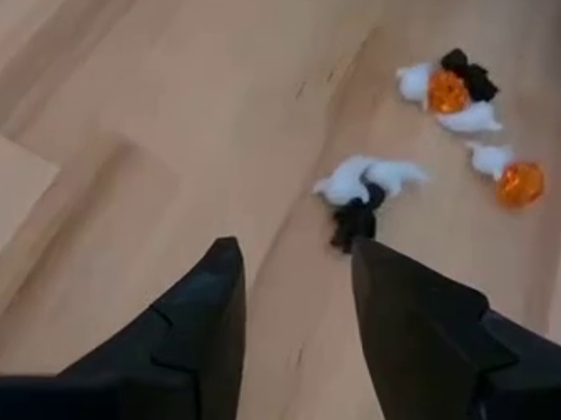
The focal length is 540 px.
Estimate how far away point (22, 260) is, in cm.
20.9
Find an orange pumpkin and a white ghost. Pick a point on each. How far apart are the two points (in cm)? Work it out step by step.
Orange pumpkin: at (520, 185), depth ≈ 27.9 cm
White ghost: at (476, 119), depth ≈ 29.1 cm
Offset across the image ≈ 4.0 cm
Depth offset = 29.1 - 27.9 = 1.2 cm
Total distance = √(offset across the image² + depth offset²) = √(4.0² + 1.2²) = 4.2 cm
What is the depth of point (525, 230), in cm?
28.0
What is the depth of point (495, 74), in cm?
31.7
